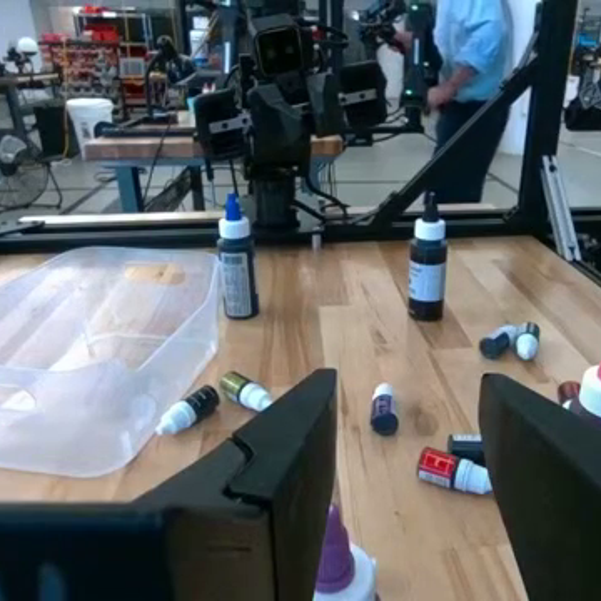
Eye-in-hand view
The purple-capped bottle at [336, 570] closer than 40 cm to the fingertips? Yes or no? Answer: Yes
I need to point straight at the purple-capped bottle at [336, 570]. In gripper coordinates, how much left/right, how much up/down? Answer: 2.5 cm to the left, then 13.3 cm down
